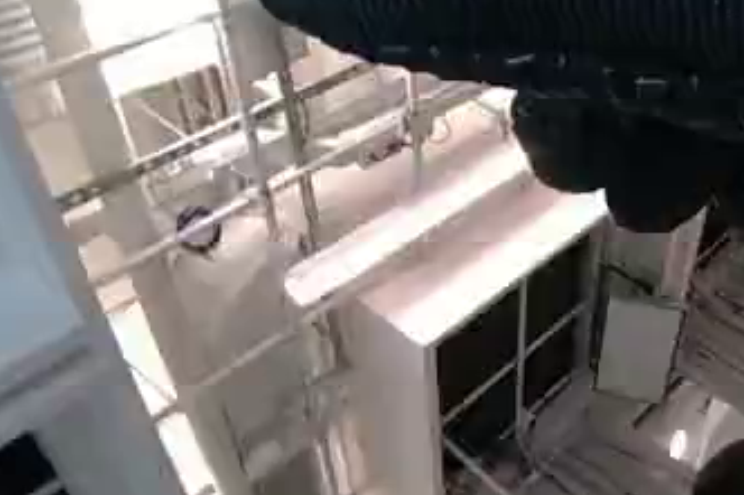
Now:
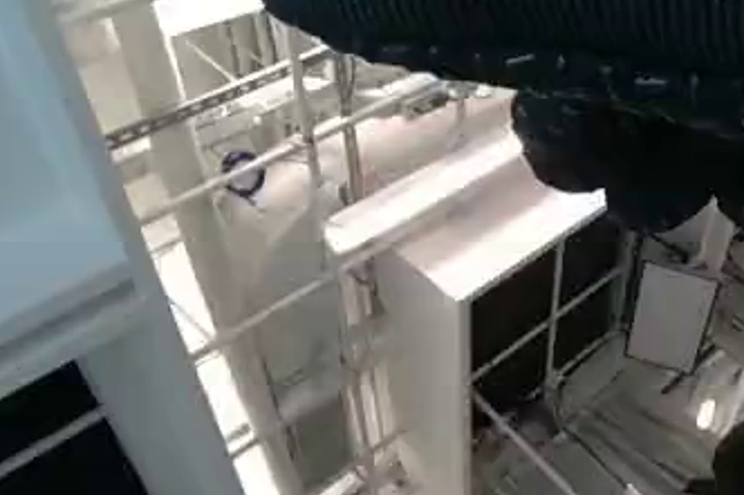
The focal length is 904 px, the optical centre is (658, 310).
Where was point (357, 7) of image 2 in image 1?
on the gripper
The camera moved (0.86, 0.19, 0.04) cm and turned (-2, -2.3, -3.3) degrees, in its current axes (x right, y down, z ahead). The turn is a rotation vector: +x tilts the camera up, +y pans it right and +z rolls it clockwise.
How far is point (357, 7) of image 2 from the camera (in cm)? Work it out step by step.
In image 1: it moves with the camera, so can't triangulate
Estimated depth ≈ 8.0 cm
